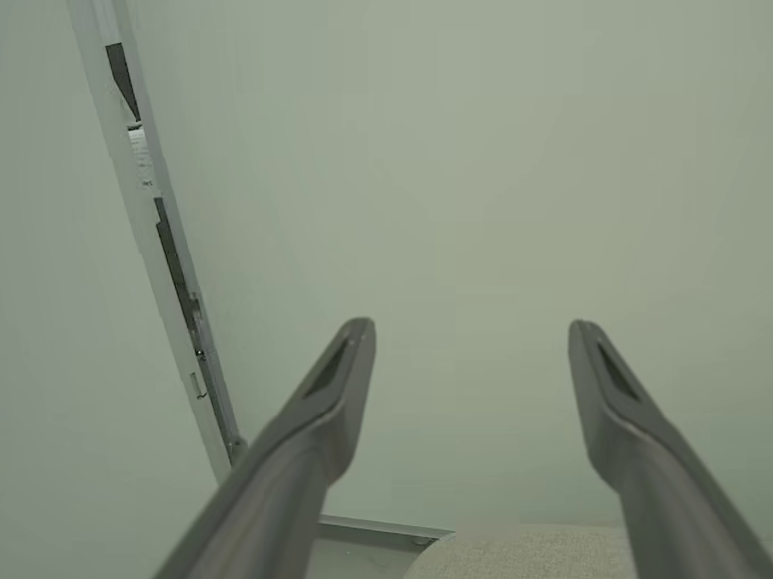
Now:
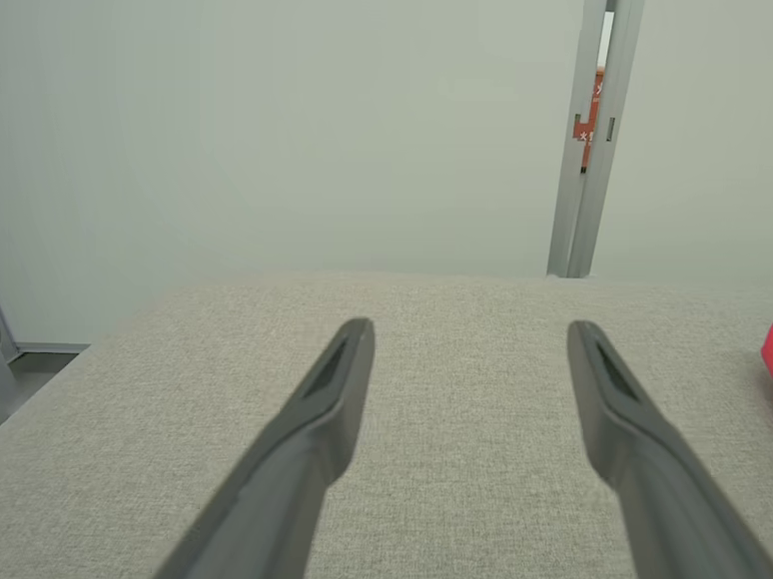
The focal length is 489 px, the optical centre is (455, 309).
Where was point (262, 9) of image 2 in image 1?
[516, 200]
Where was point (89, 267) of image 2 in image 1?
hidden
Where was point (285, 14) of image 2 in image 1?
[540, 203]
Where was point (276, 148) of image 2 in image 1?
[522, 336]
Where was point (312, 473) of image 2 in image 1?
on the gripper
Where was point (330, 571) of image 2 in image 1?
out of view
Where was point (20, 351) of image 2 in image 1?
hidden
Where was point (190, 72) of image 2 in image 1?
[438, 266]
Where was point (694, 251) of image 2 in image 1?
out of view
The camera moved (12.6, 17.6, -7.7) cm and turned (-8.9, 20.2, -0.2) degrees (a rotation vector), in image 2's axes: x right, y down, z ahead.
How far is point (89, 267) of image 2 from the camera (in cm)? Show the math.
Match in image 1: hidden, so can't triangulate
Depth ≈ 80.6 cm
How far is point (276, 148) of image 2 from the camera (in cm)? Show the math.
Match in image 1: (522, 336)
Lens distortion: small
Without the rotation = (522, 336) rotated by (8.9, -20.2, 0.2) degrees = (347, 259)
Parallax in y = 259 - 148 = 111 px
Pixels from centre = 259 - 309 = -50 px
Depth = (focal length * move down - pixels from centre * move ahead) / parallax = (489 * 17.6 - (-50) * (-7.7)) / 111 = (8606.4 - 385) / 111 = 8221.4 / 111 = 74.1 cm
